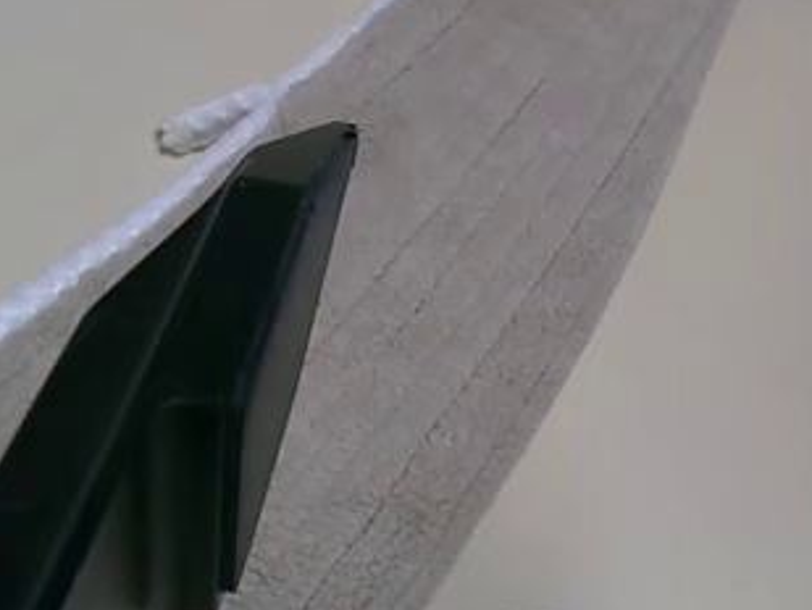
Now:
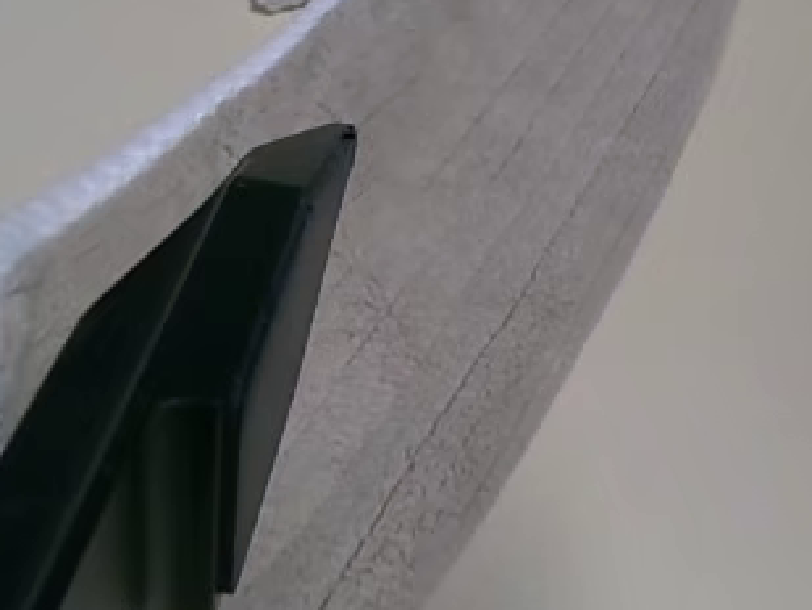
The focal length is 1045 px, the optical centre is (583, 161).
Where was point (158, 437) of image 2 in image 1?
on the gripper
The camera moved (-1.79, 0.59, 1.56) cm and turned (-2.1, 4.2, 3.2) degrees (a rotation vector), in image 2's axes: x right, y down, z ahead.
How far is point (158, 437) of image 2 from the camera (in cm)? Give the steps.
Same point in image 1: it moves with the camera, so can't triangulate
Depth by eye ≈ 7.6 cm
